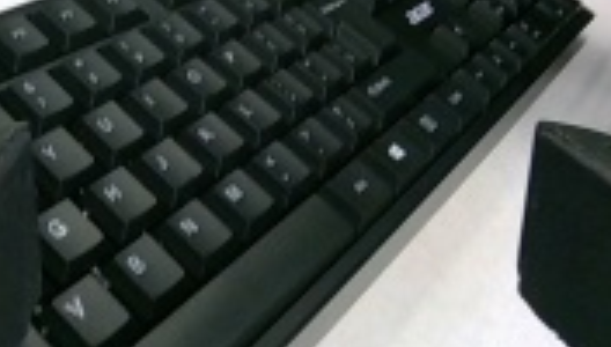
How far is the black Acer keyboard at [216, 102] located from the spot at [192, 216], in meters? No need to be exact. 0.05
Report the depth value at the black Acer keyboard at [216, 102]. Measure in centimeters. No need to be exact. 23
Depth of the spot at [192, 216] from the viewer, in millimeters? 194
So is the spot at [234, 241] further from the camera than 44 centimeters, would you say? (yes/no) No.
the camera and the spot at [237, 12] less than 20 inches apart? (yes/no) Yes.
